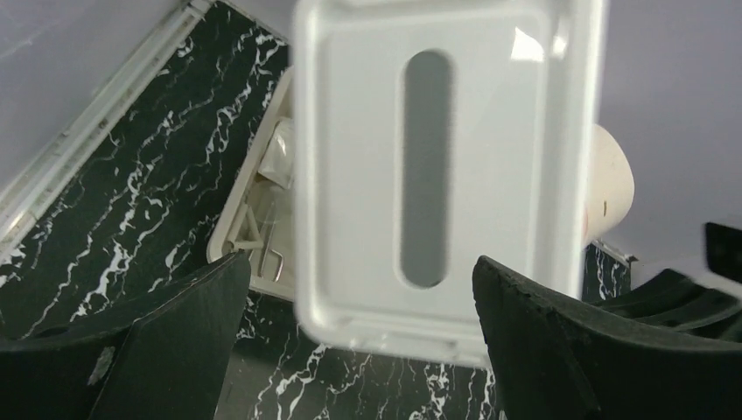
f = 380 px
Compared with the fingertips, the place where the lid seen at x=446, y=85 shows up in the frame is higher.
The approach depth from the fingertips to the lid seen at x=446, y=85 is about 15.1 centimetres.
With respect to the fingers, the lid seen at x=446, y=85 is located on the right.
